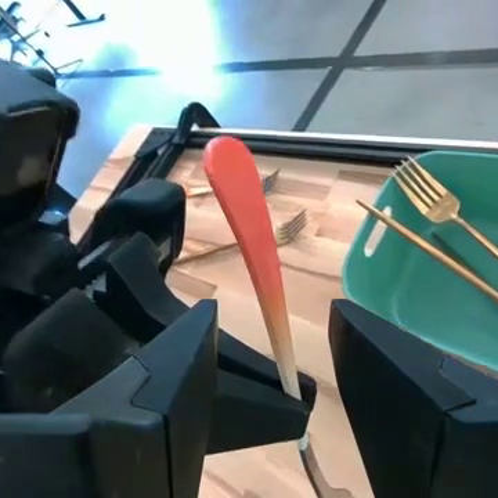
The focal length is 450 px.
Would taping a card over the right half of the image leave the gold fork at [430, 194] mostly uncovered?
no
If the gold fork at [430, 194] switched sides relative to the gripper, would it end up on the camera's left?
yes
